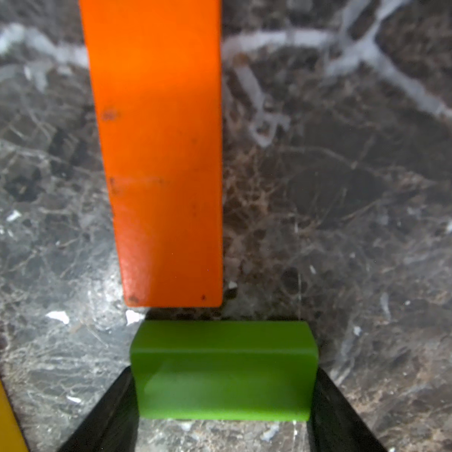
**Distance between end-effector fingertips and the long orange block at pixel (161,157)?**
Roughly 7.7 centimetres.

**How far should the fingers shift up or down, in the wrist frame, to be in line with the short green block at pixel (222,368)?**
Up 1.4 centimetres.

**How far does the camera sit from the short green block at pixel (222,368)?**
Roughly 8.2 centimetres.

